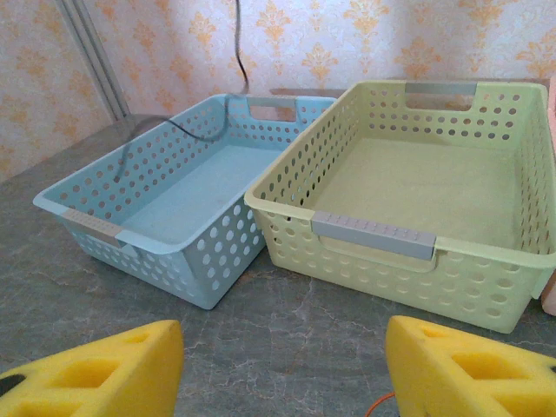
What depth would a depth sensor at the camera report for pixel (285, 220)?
~0.263 m
Identify the one closer to the camera: pixel (183, 266) or pixel (44, 253).
pixel (183, 266)
Pixel (56, 311) farther than pixel (502, 261) by?
~0.137 m
Compute the depth of pixel (85, 82) in camera coordinates.
~0.715 m
How far apart are pixel (56, 311) and pixel (85, 82) in real space, point to point?
~0.572 m
Less than 0.3 m from the camera: is that where pixel (497, 73) is? Answer yes or no.
no
How much is the distance from pixel (183, 266) to pixel (497, 73)?
~0.439 m
